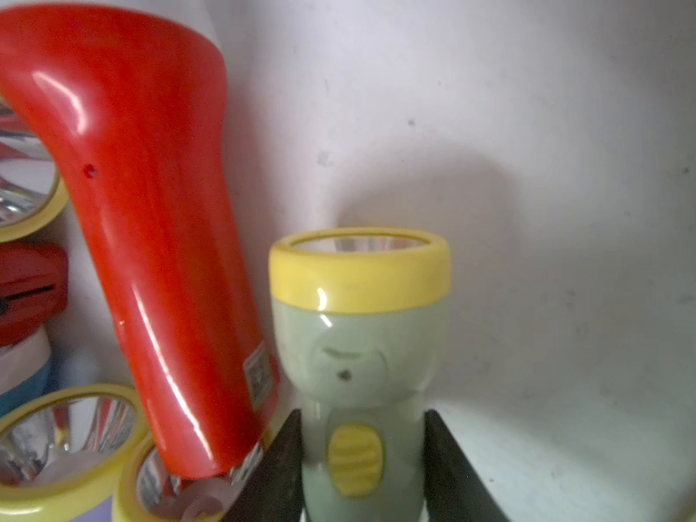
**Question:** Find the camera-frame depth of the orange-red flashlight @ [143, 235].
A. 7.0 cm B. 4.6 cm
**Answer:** A

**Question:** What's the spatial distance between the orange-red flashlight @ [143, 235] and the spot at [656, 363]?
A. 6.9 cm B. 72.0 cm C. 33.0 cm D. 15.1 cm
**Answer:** D

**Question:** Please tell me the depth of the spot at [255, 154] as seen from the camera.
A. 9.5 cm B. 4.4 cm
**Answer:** A

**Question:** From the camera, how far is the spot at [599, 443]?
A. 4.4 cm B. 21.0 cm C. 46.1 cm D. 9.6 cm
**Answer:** D

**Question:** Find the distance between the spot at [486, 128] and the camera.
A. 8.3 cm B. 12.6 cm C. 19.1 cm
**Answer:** A

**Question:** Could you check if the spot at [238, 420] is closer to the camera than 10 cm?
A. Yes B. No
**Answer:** A

